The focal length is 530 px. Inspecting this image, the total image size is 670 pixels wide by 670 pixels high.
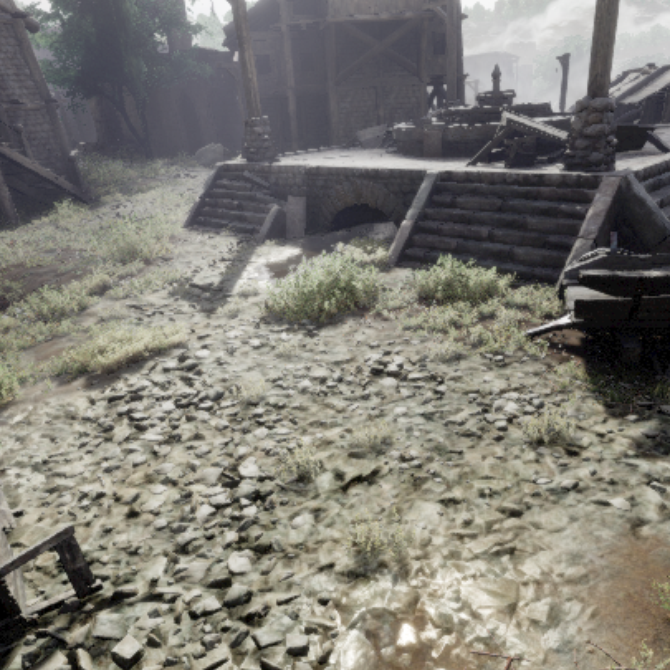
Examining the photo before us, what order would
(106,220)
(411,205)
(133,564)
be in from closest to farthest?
(133,564), (411,205), (106,220)

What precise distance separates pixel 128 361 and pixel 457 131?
10.5 metres

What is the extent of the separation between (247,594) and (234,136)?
43.5 meters

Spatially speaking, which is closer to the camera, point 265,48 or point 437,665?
point 437,665

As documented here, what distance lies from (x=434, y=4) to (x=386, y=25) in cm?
813

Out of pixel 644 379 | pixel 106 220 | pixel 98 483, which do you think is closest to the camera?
pixel 98 483

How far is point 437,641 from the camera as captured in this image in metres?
3.07

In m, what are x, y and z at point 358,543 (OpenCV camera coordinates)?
(0.18, 1.57, 3.85)

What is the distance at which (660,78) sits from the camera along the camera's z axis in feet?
92.1

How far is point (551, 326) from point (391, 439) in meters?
3.05

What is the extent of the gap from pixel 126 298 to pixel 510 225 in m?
7.26

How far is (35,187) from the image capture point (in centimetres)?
2229

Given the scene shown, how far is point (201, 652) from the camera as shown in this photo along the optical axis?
3164 millimetres

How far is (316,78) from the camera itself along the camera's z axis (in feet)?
105

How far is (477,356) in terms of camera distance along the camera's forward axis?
21.8 ft

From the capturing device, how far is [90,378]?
7.19 metres

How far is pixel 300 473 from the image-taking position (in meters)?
4.79

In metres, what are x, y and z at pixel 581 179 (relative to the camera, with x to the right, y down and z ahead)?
(4.29, -2.66, 9.14)

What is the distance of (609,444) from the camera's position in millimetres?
4694

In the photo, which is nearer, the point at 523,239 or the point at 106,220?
the point at 523,239

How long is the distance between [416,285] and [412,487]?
502 cm

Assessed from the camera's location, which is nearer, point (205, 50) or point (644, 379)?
point (644, 379)

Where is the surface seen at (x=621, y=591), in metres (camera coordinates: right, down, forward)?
(1.90, 1.70, 3.23)
